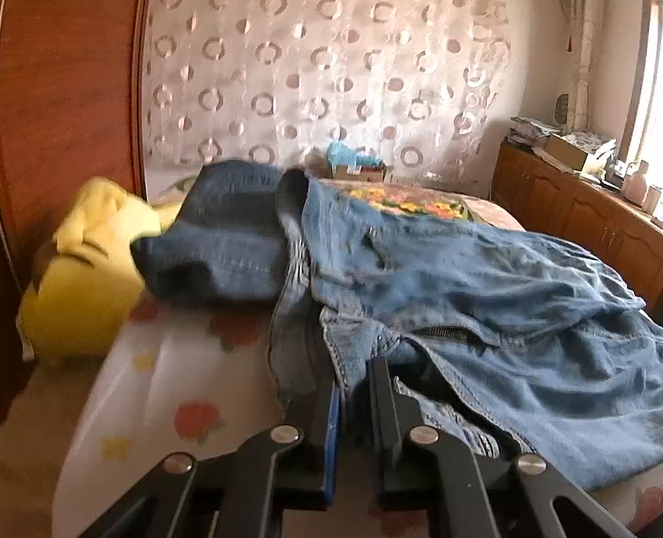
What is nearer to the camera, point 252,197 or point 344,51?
point 252,197

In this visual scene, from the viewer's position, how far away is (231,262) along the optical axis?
281 mm

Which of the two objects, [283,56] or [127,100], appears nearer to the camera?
[127,100]

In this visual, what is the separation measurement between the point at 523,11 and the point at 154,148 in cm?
257.2

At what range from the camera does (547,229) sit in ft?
5.59

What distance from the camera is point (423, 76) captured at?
183.0 centimetres

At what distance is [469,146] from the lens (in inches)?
81.38

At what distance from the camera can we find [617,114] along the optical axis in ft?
4.63

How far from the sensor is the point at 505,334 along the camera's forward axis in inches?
11.69

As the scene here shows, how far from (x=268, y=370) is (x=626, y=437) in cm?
30.0

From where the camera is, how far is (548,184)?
5.477 ft

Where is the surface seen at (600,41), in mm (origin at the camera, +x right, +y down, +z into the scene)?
(1681, -1500, 1361)

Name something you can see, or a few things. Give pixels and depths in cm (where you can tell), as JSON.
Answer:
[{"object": "yellow plush cushion", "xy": [76, 286], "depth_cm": 42.0}, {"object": "white fruit-print quilt", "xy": [179, 387], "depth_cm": 22.8}, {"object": "wooden wardrobe", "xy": [48, 70]}]

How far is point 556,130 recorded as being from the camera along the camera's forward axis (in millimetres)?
1738

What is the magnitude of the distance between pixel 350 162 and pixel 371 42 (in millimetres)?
759

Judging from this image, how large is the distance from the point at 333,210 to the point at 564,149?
1.85m

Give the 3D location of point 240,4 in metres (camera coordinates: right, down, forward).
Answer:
(-0.546, -1.494, 1.510)

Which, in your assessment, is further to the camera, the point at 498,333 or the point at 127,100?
the point at 127,100
